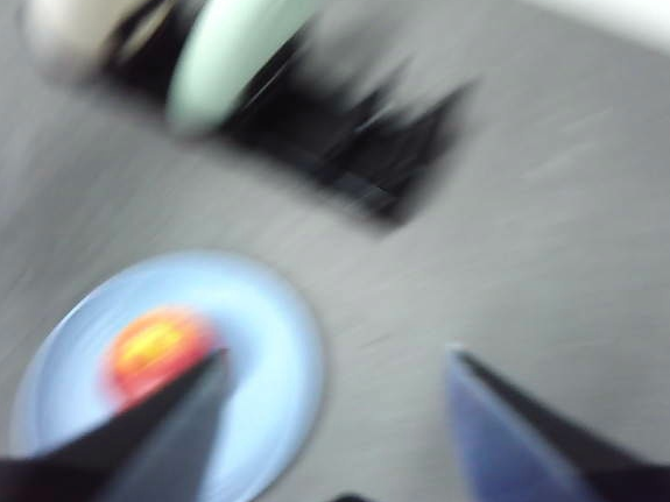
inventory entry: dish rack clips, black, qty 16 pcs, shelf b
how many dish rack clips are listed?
there are 16 pcs listed.

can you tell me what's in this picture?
it's a blurry view past a gripper's two dark fingers, showing a light blue round dish with a red and yellow object on it, plus a black rack-like thing with pale items in it, all on a grey surface.

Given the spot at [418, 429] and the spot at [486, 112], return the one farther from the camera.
spot at [486, 112]

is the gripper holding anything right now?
it doesn't look like it's holding anything, since the fingers are open with nothing between them.

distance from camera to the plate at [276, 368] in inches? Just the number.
15.9

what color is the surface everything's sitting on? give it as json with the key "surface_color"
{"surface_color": "grey"}

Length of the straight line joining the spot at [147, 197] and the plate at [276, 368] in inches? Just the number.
8.0

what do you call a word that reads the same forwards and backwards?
it's called a palindrome.

